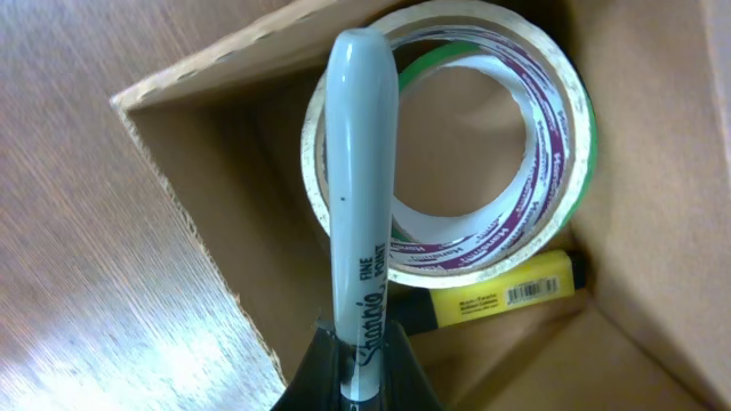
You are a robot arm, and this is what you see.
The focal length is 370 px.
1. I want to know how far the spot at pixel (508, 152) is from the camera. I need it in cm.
18.8 centimetres
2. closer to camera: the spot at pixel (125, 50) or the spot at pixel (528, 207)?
the spot at pixel (528, 207)
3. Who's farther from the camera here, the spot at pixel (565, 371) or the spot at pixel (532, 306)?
the spot at pixel (532, 306)
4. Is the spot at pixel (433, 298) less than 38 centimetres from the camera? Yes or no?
yes
